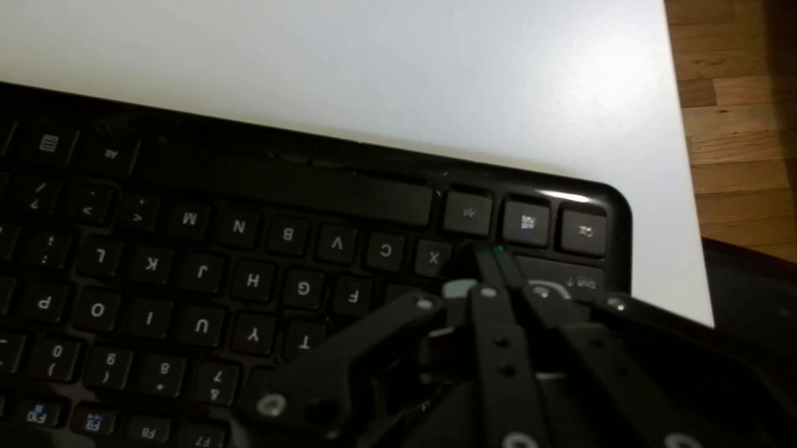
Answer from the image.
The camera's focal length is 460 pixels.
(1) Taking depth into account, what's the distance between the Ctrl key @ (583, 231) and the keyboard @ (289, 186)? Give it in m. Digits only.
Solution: 0.118
